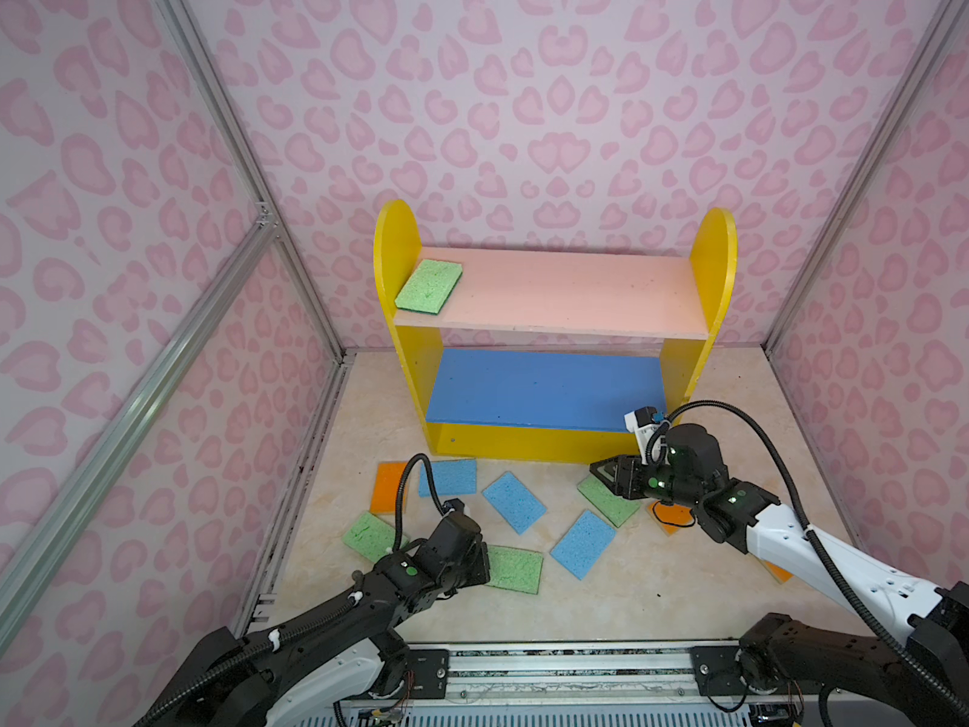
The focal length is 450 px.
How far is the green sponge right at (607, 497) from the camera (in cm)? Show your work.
Real span: about 12.0 cm
Edge pixels: (584, 477), (630, 517)
Span in pixels = sqrt((630 - 584)^2 + (517 - 477)^2) = 61 px
Depth = focal length * real span / span in pixels = 450 * 12.0 / 61 = 88.5 cm
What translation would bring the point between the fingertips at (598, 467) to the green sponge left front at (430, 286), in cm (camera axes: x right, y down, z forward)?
-28.0, -30.3, -7.4
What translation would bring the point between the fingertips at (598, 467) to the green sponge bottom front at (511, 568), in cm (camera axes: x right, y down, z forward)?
-15.5, 19.6, 4.2
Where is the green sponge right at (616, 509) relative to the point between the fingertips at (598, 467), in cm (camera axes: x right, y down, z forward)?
5.4, 10.6, 11.5
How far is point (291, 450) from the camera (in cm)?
106.5
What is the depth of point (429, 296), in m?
0.71
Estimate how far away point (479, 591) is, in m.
0.84
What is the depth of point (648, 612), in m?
0.81
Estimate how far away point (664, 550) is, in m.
0.89
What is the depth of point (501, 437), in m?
1.04
